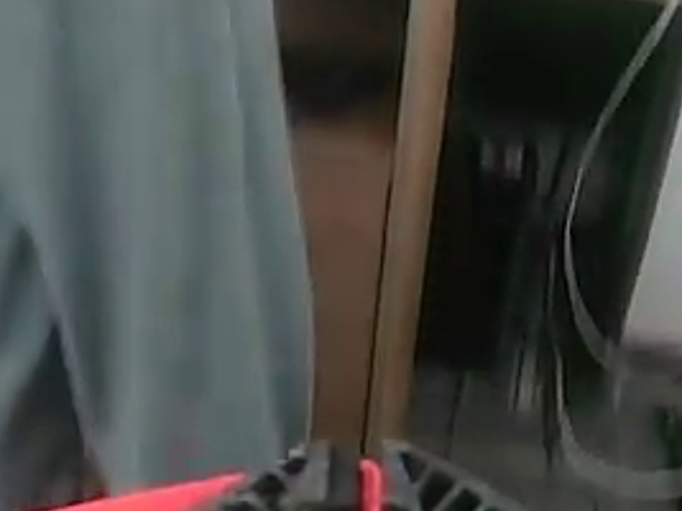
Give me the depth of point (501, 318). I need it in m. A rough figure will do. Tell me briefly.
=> Depth: 1.7 m.
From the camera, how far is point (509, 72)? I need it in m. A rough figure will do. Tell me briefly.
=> Roughly 1.6 m.
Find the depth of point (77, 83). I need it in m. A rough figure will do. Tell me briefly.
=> The depth is 0.7 m.
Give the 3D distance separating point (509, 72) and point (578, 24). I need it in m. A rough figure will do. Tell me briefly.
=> The distance is about 0.1 m.
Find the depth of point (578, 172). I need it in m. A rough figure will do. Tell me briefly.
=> I'd estimate 1.6 m.
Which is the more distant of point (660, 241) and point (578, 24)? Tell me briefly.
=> point (660, 241)
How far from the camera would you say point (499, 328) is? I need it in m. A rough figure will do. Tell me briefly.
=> Its depth is about 1.7 m.
